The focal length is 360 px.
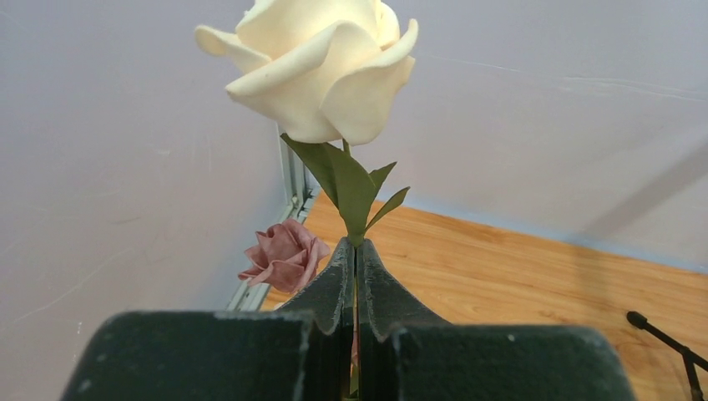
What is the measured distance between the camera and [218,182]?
1.298 feet

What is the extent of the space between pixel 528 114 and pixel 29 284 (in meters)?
0.481

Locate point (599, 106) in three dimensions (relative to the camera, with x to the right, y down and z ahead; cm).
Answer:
(26.8, -10.9, 40.1)

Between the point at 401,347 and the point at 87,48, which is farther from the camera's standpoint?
the point at 87,48

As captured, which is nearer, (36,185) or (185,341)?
(185,341)

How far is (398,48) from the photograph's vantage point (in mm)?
94

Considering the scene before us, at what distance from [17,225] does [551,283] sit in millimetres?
540

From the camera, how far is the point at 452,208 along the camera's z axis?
0.559 m

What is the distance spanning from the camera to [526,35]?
37.4 centimetres

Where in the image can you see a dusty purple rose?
[285,260]

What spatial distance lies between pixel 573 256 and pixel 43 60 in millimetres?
597

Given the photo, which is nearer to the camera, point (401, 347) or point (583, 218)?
point (401, 347)

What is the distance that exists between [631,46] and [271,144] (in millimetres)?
427

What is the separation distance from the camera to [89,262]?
0.257m

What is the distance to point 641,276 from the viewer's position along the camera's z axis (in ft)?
1.630

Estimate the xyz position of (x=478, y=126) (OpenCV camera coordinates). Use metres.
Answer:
(0.150, -0.098, 0.457)

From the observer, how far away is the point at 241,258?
19.38 inches

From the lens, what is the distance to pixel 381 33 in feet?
0.322
